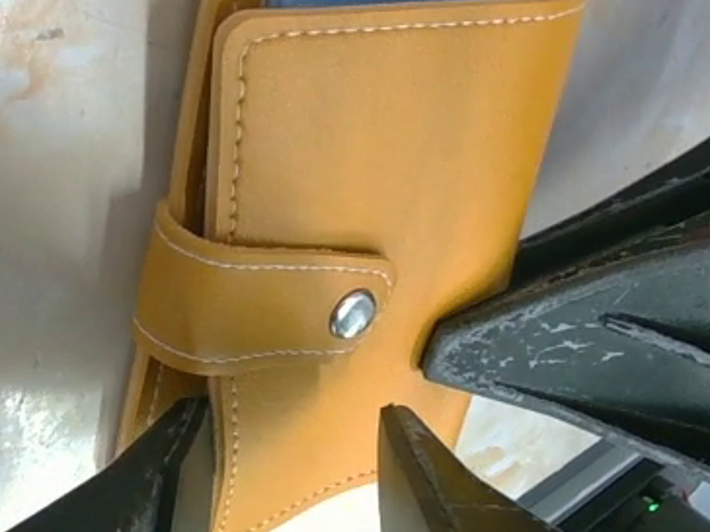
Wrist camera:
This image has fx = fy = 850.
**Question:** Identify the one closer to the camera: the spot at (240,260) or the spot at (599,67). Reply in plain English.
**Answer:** Looking at the spot at (240,260) and the spot at (599,67), the camera sits closer to the spot at (240,260).

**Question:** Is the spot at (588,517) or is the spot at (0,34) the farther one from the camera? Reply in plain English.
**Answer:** Checking the spot at (588,517) against the spot at (0,34), the farther from the camera turns out to be the spot at (588,517).

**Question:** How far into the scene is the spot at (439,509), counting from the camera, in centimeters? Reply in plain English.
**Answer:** The estimated depth of the spot at (439,509) from the camera is 9.5 centimeters.

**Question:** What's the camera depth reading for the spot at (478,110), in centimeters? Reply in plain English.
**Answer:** In camera coordinates, the spot at (478,110) has a depth of 14.3 centimeters.

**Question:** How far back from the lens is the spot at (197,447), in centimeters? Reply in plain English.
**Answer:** The distance between the lens and the spot at (197,447) is 12.4 centimeters.

